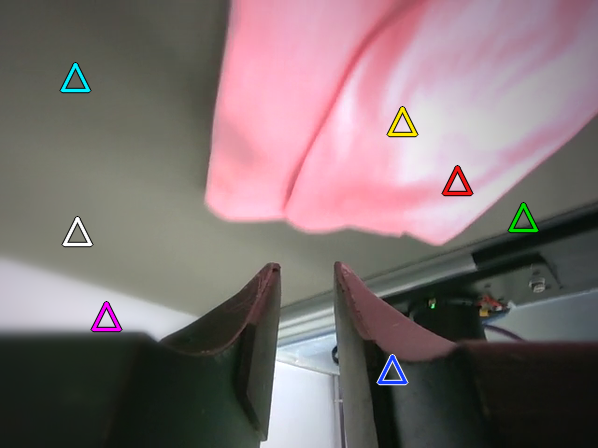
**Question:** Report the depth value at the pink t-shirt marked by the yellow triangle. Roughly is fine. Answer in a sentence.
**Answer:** The camera sees the pink t-shirt marked by the yellow triangle at a depth of 7 inches.

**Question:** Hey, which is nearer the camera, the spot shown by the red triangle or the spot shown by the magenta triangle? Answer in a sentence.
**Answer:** The nearer to the camera, of the spot shown by the red triangle and the spot shown by the magenta triangle, is the spot shown by the red triangle.

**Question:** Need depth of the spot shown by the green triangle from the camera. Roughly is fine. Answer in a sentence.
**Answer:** The camera sees the spot shown by the green triangle at a depth of 10 inches.

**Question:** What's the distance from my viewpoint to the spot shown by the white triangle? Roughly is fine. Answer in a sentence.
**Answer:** In this image, the depth of the spot shown by the white triangle is roughly 10 inches.

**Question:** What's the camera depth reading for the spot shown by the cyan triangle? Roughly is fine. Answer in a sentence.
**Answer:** The spot shown by the cyan triangle lies at roughly 6 inches from the camera.

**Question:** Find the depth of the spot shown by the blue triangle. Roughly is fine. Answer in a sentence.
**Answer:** Along the camera's viewing axis, the spot shown by the blue triangle is 2 inches out.

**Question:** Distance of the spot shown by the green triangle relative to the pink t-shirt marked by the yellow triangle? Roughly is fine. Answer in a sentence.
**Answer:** The spot shown by the green triangle lies at a distance from the pink t-shirt marked by the yellow triangle of about 6 inches.

